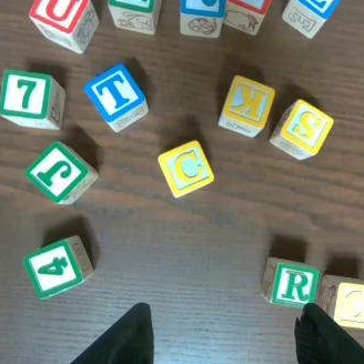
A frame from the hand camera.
(1) For alignment with the yellow-faced cube at column 353, row 304, what lateral step should the arm take?
a. left 0.092 metres
b. right 0.092 metres
Solution: b
(2) Distance of the yellow-faced cube at column 353, row 304 from the lens?
a. 0.250 metres
b. 0.980 metres
c. 0.126 metres
d. 0.495 metres
Solution: a
